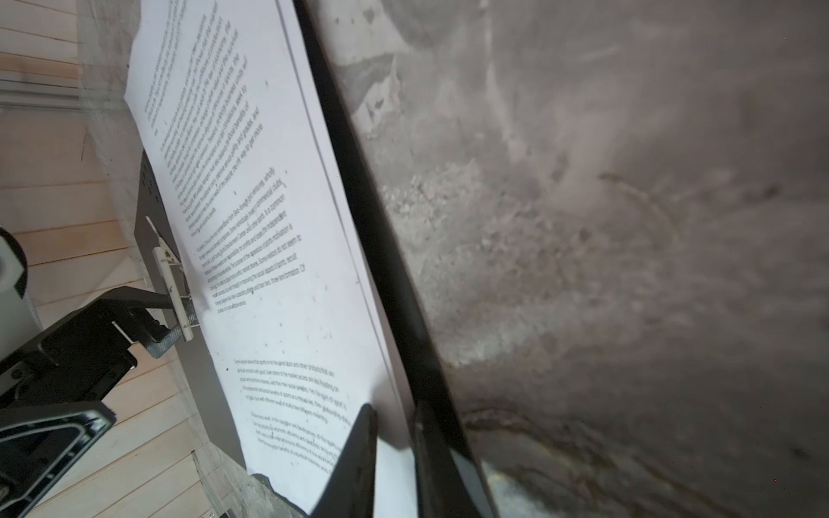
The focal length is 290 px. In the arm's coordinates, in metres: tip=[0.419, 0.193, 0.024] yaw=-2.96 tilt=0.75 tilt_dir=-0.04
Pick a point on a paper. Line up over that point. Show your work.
Paper: pixel (223, 101)
Where the gripper would land: (395, 416)
Gap right in the picture ≈ -0.093 m
Gap up in the picture ≈ 0.096 m
Picture right, in the arm's axes = (cos(yaw), sin(yaw)) = (cos(-2.96), sin(-2.96)) = (-0.984, -0.181)
Picture up, in the arm's axes = (-sin(yaw), cos(yaw)) = (0.181, -0.984)
Move = gap right × picture right + gap up × picture up = -0.093 × (-0.984, -0.181) + 0.096 × (0.181, -0.984) = (0.109, -0.078) m
Target = tip + move = (0.419, 0.193) + (0.109, -0.078) = (0.528, 0.115) m
Distance to move = √(0.109² + (-0.078)²) = 0.134 m
Lined up already (within 0.02 m)? 0.134 ≥ 0.02, so no
